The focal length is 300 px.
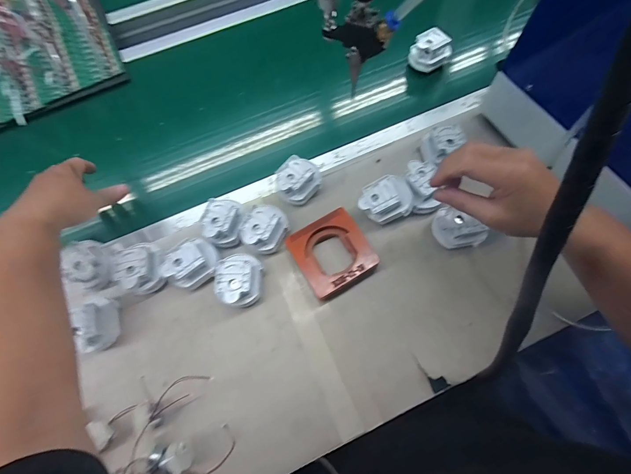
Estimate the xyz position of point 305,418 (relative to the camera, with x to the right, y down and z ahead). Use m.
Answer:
(-0.013, 0.222, 0.366)

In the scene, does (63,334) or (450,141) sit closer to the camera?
(63,334)

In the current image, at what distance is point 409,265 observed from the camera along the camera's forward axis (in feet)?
1.457

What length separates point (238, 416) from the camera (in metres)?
0.363

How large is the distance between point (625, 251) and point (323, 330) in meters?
0.317

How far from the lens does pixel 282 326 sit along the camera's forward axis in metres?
0.404

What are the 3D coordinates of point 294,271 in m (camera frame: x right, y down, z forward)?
(-0.030, 0.049, 0.428)

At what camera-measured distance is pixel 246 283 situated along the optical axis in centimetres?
38.5

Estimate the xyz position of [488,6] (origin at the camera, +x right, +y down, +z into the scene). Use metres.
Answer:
(0.455, -0.607, 0.786)

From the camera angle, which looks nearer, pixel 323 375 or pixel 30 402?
pixel 30 402

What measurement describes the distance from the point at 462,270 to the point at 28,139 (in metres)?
0.878

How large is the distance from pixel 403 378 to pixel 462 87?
0.942m

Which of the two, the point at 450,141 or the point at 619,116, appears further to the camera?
the point at 450,141

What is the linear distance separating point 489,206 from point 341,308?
22.3 centimetres

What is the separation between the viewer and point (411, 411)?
360 mm

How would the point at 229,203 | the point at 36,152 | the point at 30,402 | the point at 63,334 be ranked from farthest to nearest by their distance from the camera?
1. the point at 36,152
2. the point at 229,203
3. the point at 63,334
4. the point at 30,402

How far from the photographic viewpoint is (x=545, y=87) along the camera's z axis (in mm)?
373

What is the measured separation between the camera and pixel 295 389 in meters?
0.379

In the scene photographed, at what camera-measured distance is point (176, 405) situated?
364mm

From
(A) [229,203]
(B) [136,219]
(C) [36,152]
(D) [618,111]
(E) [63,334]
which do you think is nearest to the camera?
(D) [618,111]

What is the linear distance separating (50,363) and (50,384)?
1.9 cm

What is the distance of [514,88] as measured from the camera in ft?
1.382

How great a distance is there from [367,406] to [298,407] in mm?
84
